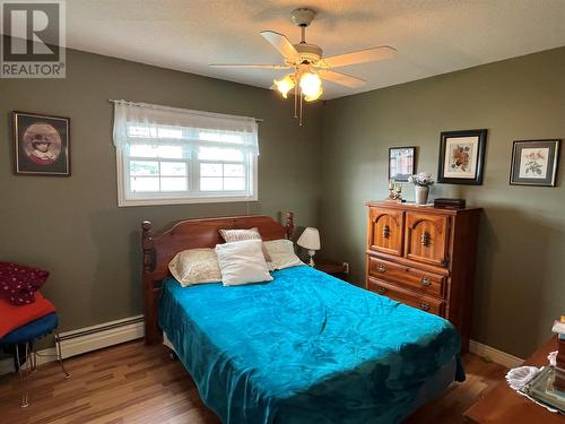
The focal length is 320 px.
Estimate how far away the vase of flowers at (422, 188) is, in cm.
304.7
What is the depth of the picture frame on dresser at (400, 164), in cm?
346.3
